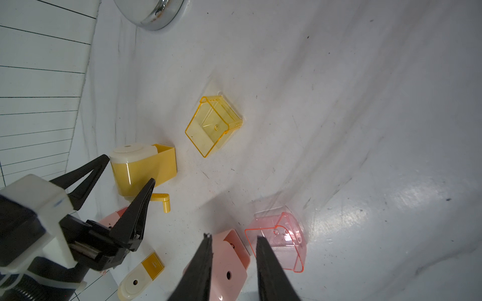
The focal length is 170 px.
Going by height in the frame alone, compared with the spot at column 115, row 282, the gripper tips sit higher.
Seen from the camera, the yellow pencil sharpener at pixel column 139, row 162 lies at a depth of 23.6 cm.
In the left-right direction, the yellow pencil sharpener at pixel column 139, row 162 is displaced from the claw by 13.5 cm to the left.
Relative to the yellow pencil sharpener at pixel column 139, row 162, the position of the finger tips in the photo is lower.
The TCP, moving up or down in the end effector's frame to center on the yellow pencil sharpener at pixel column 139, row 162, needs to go 3.1 cm down.
